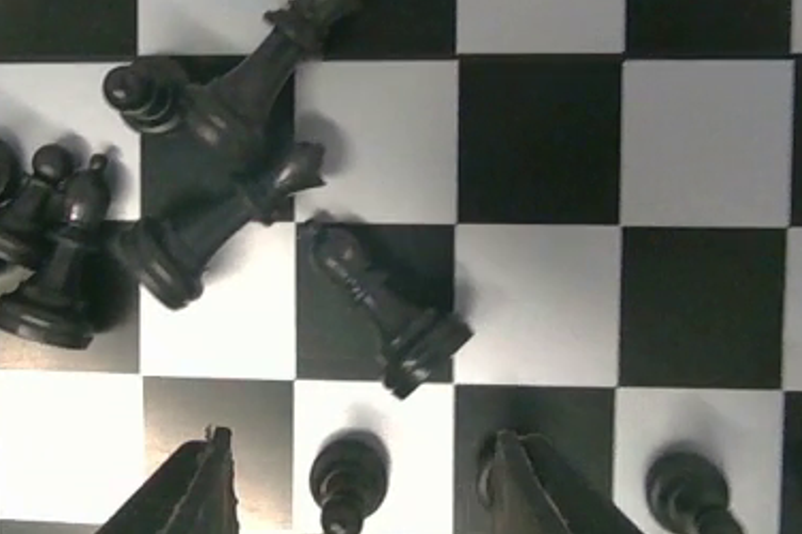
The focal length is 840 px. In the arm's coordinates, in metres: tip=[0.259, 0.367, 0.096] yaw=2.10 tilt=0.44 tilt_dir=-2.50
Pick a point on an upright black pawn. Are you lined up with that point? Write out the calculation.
Upright black pawn: at (344, 485)
Where the gripper would land: (377, 369)
Error right in the image ≈ -0.006 m
Error up in the image ≈ -0.023 m
Image right, in the arm's axes = (cos(yaw), sin(yaw)) = (cos(2.10), sin(2.10)) = (-0.505, 0.863)
Image up, in the arm's axes = (-sin(yaw), cos(yaw)) = (-0.863, -0.505)
Move = error right * image right + error up * image up = -0.006 * (-0.505, 0.863) + (-0.023) * (-0.863, -0.505) = (0.023, 0.006) m
Goal = tip + move = (0.259, 0.367) + (0.023, 0.006) = (0.282, 0.373) m
Length of the move = sqrt(0.023^2 + 0.006^2) = 0.024 m
Lined up (within 0.02 m)? 0.024 >= 0.02, so no
